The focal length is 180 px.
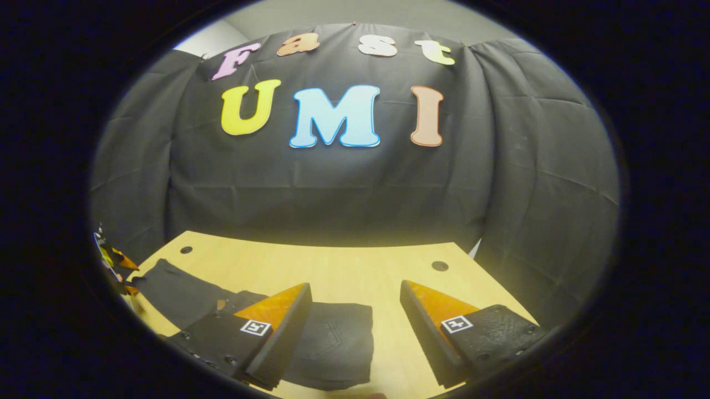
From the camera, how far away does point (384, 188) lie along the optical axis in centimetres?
74.1

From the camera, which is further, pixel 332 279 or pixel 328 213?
pixel 328 213

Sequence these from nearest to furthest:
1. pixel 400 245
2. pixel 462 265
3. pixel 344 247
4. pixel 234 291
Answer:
pixel 234 291 < pixel 462 265 < pixel 344 247 < pixel 400 245

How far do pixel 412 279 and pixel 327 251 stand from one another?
315mm

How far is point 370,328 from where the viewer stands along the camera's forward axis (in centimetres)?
27.9

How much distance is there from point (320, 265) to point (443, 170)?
0.697 metres

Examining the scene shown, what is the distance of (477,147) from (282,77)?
1.002m

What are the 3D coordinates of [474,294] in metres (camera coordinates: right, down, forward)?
(0.334, 0.287, 0.356)

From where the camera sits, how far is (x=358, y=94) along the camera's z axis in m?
0.599

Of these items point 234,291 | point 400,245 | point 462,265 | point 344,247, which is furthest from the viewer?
point 400,245

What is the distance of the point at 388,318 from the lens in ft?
1.026

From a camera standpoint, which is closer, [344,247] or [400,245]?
[344,247]

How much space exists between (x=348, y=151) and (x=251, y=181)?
0.437 metres

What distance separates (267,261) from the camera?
1.694 ft

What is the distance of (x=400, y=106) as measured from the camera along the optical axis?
0.631m

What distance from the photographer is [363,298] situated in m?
0.383

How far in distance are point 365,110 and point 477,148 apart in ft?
1.943

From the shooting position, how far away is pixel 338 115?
24.46 inches

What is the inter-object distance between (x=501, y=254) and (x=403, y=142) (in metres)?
0.733

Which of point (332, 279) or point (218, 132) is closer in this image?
point (332, 279)

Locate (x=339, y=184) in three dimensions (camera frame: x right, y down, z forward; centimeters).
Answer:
(-6.3, -8.6, 69.6)

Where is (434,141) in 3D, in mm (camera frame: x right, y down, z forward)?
(357, -320, 705)

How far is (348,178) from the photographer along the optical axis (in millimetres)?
692
